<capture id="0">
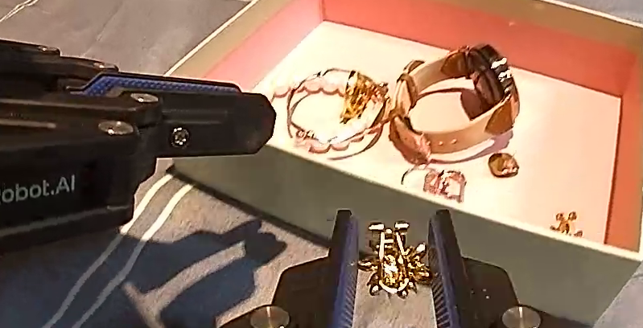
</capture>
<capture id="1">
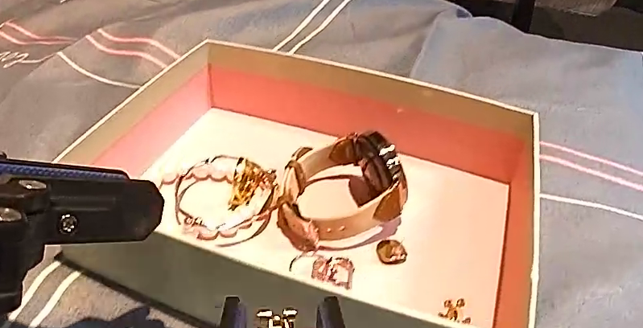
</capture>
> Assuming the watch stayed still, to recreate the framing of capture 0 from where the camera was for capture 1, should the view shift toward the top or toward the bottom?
toward the bottom
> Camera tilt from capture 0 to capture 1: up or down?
up
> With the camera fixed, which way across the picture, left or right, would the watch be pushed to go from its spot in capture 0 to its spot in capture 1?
left
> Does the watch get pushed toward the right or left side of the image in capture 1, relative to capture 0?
left
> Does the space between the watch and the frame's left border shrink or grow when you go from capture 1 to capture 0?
grow
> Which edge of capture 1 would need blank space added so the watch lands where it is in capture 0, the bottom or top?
bottom
